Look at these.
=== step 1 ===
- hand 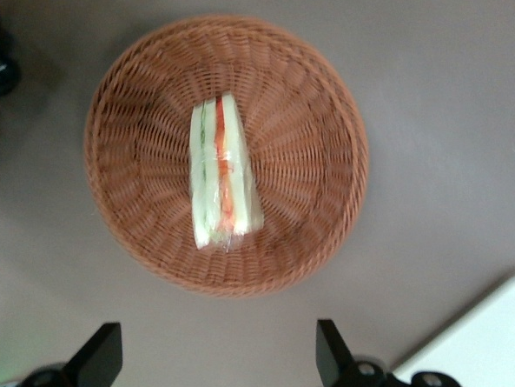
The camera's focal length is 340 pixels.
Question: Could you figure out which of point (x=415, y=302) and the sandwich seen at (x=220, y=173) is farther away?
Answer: point (x=415, y=302)

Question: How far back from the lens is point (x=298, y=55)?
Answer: 30.9 cm

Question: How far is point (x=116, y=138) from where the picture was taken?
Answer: 37.0 cm

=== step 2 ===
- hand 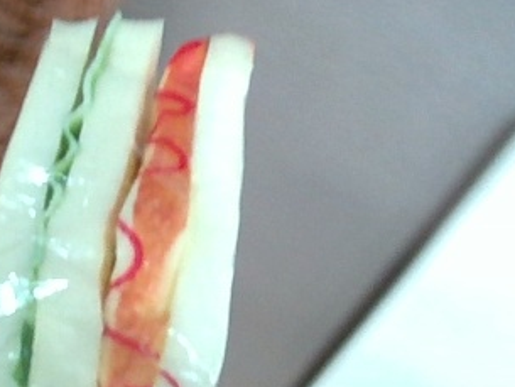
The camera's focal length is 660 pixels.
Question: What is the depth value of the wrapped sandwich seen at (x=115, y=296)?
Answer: 11.2 cm

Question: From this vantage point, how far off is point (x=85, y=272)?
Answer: 11.3 cm

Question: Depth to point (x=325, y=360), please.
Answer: 42.7 cm

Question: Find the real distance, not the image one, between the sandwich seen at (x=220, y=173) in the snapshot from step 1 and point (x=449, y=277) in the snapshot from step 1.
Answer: 32.8 cm

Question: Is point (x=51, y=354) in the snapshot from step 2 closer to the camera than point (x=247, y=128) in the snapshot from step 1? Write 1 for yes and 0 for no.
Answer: 1

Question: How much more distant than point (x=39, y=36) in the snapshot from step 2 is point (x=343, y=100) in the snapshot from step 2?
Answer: 5.2 cm

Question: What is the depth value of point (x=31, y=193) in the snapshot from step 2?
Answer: 11.9 cm

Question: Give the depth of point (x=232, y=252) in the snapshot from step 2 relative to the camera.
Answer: 12.1 cm

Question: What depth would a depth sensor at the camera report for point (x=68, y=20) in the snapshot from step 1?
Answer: 36.9 cm

